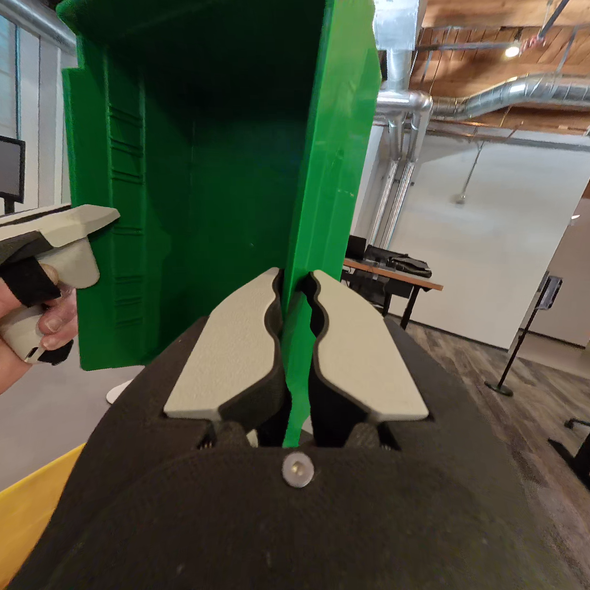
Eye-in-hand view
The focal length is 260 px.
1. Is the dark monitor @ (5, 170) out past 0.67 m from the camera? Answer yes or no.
Yes
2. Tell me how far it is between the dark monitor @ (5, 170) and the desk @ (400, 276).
2.25 m
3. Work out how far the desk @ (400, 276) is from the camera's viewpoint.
1.51 m
